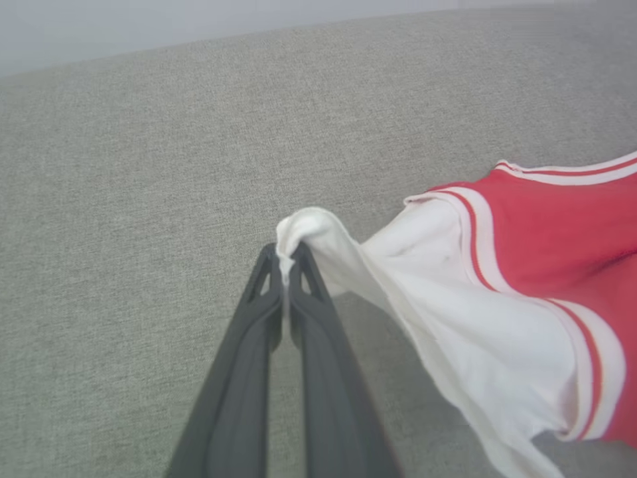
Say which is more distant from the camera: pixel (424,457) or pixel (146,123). Pixel (146,123).
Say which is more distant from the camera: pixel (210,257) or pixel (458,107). Pixel (458,107).
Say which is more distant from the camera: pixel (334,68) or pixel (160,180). Pixel (334,68).
